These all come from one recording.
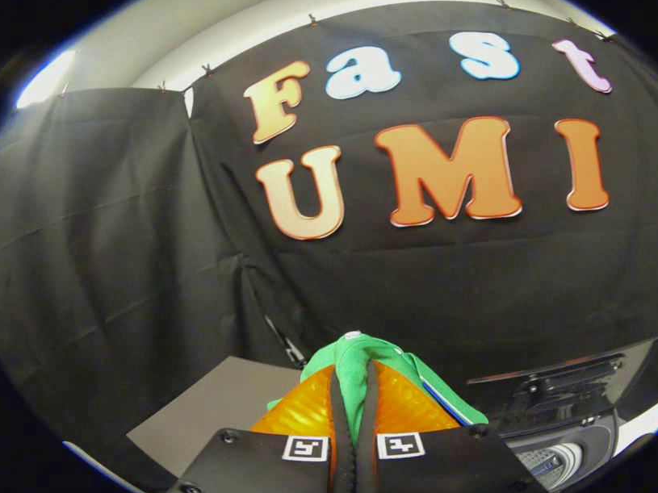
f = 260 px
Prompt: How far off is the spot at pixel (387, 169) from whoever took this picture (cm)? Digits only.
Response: 74

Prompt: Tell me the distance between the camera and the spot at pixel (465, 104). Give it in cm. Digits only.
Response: 59

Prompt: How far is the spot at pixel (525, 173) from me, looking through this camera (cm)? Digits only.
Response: 55

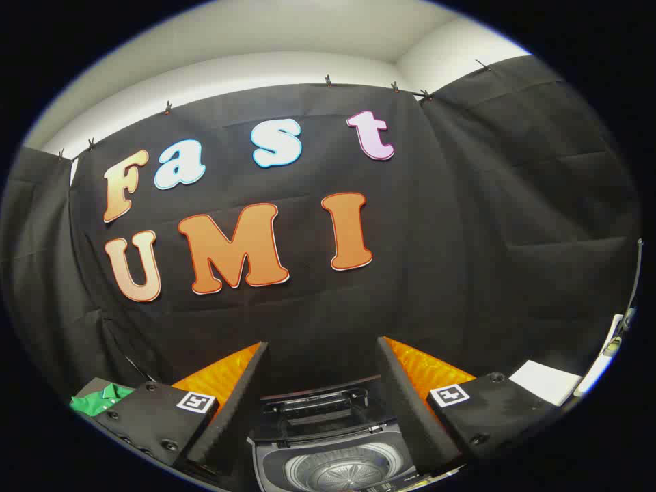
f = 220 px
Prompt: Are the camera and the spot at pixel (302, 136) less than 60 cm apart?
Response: No

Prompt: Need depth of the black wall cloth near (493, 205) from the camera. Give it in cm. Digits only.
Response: 83

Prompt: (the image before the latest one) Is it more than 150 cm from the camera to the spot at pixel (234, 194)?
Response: No

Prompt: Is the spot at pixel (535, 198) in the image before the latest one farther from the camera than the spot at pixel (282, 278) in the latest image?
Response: No

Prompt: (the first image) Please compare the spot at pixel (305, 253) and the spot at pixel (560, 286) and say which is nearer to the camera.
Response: spot at pixel (560, 286)

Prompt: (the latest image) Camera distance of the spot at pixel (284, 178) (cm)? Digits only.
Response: 83

